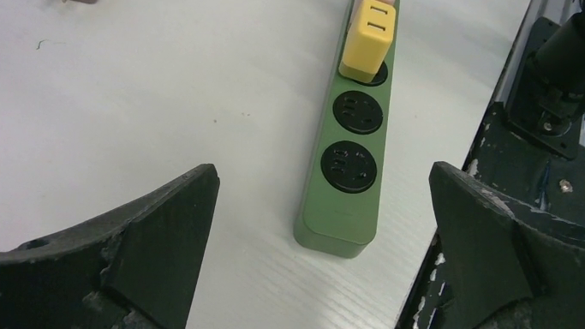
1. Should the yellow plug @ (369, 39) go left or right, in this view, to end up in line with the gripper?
left
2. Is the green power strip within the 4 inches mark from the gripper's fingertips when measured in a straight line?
yes
